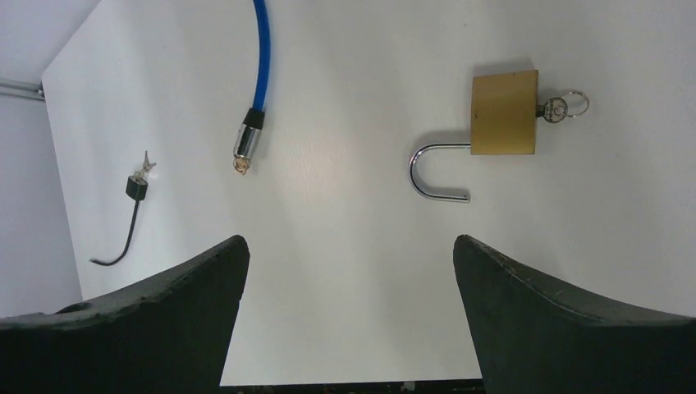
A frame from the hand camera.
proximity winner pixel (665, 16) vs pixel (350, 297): pixel (665, 16)
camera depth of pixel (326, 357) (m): 0.415
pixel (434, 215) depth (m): 0.340
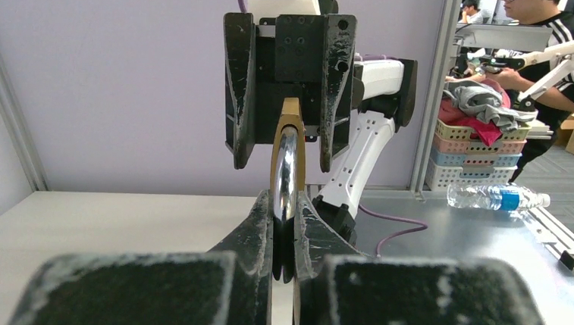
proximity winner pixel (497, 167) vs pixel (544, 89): pixel (497, 167)
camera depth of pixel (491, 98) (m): 0.751
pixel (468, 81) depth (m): 0.819
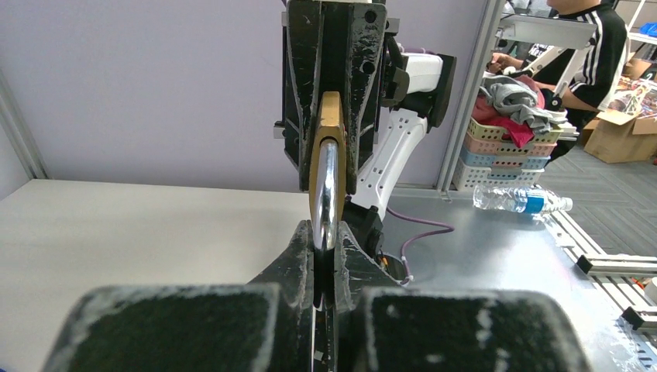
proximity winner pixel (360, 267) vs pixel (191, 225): pixel (360, 267)
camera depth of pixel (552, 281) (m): 0.625
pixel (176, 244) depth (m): 0.647
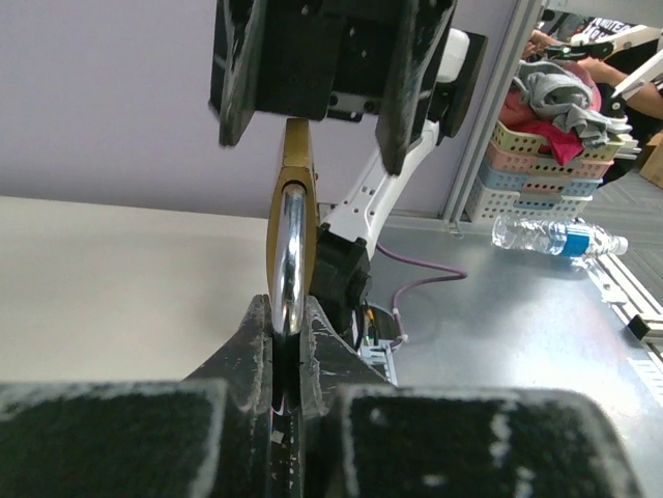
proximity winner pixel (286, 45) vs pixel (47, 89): pixel (286, 45)
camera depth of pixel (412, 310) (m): 0.661
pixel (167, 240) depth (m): 0.709
